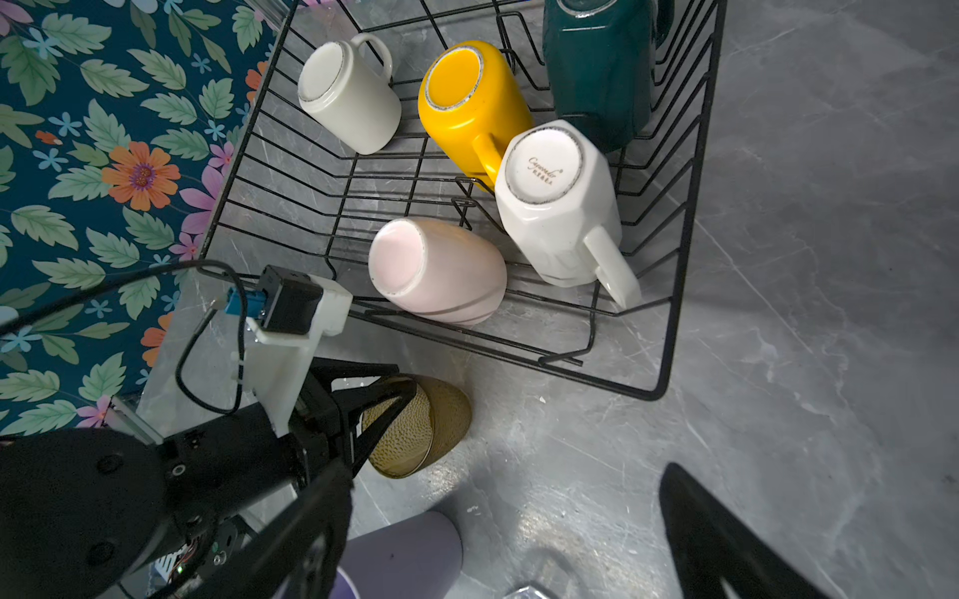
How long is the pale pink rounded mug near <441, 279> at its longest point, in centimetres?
Around 11.9 centimeters
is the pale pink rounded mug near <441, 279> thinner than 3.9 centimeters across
No
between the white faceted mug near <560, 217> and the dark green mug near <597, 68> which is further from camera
The dark green mug
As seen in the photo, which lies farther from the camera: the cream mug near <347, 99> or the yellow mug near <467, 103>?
The cream mug
